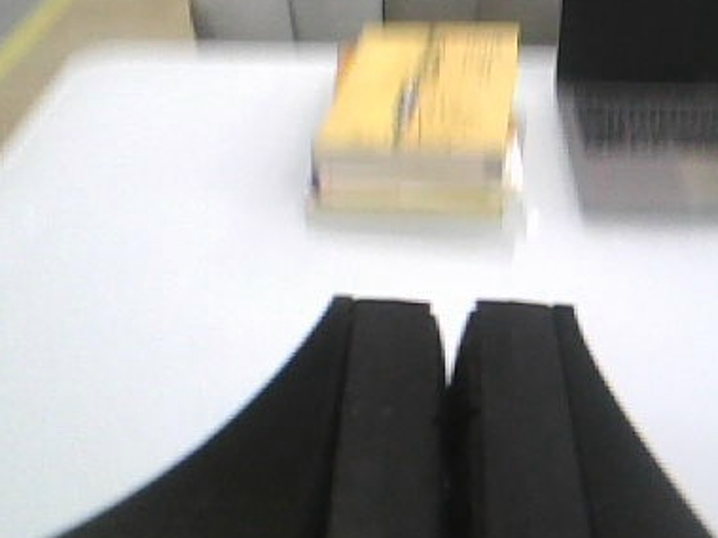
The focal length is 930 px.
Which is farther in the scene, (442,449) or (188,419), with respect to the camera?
(188,419)

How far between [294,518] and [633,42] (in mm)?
830

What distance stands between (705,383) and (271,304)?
0.29 metres

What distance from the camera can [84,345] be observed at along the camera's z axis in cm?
63.1

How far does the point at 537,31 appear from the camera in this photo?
109.7cm

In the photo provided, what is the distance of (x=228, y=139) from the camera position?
0.82 meters

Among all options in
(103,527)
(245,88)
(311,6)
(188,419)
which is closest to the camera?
(103,527)

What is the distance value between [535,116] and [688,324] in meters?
0.29

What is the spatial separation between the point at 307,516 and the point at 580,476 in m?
0.02

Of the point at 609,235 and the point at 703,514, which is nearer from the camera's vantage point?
the point at 703,514

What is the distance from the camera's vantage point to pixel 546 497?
80 mm

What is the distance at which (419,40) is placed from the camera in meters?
0.83

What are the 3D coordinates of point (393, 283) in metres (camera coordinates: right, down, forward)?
(0.024, 0.010, 0.663)

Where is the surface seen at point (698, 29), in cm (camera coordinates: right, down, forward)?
(31.3, -22.0, 81.9)

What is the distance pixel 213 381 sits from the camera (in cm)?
60.0

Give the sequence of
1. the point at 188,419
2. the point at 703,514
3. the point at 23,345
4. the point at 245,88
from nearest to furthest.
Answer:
the point at 703,514 < the point at 188,419 < the point at 23,345 < the point at 245,88

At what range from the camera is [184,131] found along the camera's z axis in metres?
0.83

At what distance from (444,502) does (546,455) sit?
10 millimetres

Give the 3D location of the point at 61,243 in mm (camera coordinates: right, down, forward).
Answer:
(-217, -21, 714)

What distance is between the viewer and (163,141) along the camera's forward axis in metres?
0.82

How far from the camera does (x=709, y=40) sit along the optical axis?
32.48 inches

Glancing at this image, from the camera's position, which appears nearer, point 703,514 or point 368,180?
point 703,514

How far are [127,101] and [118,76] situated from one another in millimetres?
57
